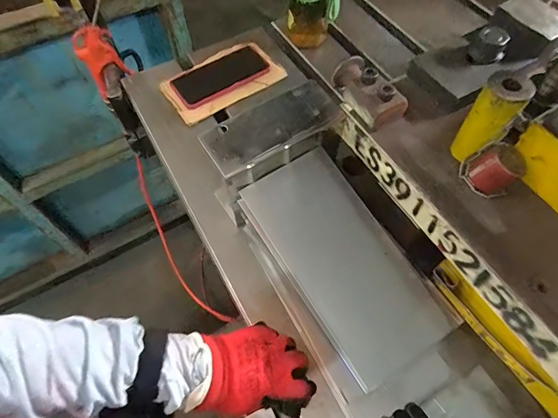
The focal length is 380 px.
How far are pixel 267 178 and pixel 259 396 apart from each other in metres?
0.239

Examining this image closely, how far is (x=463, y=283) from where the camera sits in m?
0.433

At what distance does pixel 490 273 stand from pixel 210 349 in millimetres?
280

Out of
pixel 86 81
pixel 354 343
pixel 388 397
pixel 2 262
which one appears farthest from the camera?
pixel 2 262

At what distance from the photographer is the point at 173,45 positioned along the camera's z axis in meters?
0.993

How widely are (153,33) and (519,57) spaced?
796mm

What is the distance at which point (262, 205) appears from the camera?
1.570ft

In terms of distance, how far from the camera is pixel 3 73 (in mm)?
839

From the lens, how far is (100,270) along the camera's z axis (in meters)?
1.581

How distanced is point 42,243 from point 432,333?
133.4 centimetres

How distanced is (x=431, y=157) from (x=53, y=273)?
145.5 centimetres

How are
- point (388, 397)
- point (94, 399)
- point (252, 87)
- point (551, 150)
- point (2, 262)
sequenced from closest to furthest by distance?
point (94, 399) < point (551, 150) < point (388, 397) < point (252, 87) < point (2, 262)

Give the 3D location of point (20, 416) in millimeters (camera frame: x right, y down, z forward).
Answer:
(-214, 172, 318)

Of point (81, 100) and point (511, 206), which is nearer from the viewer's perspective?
point (511, 206)

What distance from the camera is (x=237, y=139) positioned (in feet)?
1.473

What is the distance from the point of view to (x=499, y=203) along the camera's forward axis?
0.393m

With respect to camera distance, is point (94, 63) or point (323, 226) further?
point (94, 63)

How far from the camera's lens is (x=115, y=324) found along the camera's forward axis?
1.213ft

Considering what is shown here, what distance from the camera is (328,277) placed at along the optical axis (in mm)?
501

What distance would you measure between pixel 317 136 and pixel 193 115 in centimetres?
25.6

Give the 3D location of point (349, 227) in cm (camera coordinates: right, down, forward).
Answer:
(9.1, 2.4, 49.8)

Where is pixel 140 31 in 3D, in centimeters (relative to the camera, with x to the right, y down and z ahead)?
(-32.9, -42.1, 90.9)

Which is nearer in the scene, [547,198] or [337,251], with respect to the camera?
[547,198]
